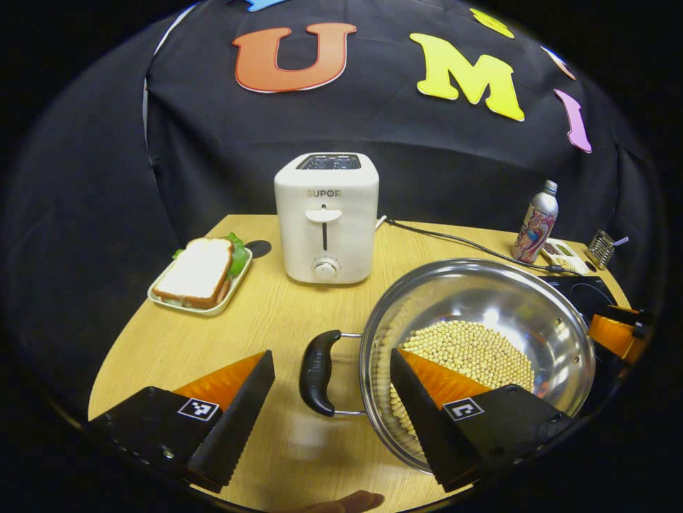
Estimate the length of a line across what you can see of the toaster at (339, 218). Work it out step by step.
Physical size ≈ 10.9 cm
Opposite edges: (278, 218), (376, 218)
Size in pixels = 376 − 278 = 98 px
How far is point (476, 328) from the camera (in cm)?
22.5
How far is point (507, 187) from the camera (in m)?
0.469
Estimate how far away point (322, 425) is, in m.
0.149
